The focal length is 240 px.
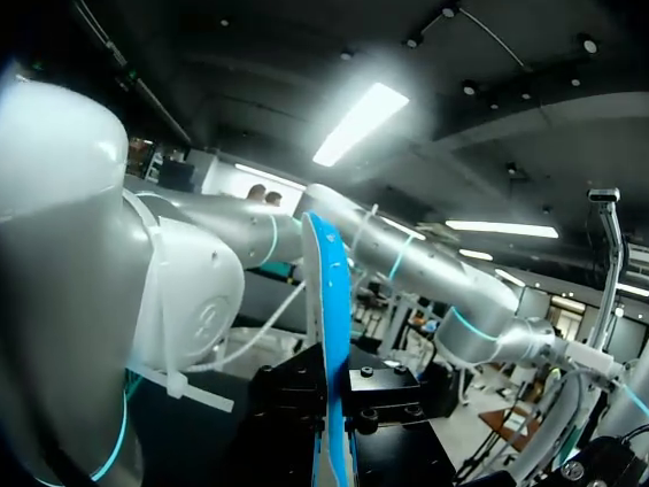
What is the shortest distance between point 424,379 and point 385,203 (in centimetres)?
358.9

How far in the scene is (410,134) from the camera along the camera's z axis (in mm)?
2701

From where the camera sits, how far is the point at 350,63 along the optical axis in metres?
1.954

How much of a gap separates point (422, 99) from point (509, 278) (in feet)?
15.041

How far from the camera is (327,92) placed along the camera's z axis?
8.272 ft

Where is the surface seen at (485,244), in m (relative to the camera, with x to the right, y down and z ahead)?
(3.521, -0.040, 4.498)

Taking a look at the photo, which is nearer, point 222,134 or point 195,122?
point 195,122

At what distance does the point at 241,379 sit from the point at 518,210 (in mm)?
4259

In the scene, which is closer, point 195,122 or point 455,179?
point 455,179

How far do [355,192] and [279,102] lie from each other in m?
2.342

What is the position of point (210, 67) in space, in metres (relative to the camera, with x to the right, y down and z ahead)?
(-1.578, -2.459, 2.417)

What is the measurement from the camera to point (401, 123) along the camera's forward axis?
8.428ft

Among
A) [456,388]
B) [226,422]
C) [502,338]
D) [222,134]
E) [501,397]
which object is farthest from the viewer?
[222,134]

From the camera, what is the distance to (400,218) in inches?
188.49

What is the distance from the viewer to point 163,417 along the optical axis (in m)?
0.377

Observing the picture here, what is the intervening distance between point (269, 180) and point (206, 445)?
464.1 centimetres

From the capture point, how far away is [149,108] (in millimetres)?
3001

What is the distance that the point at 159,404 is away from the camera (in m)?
0.408

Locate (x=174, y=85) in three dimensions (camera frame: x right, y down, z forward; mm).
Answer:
(-2440, -2597, 2735)

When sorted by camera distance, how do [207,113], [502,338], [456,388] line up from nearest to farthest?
[502,338]
[456,388]
[207,113]

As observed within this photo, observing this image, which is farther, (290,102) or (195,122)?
(195,122)

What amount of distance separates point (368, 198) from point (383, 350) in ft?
10.795

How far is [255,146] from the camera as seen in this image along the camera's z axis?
14.541ft
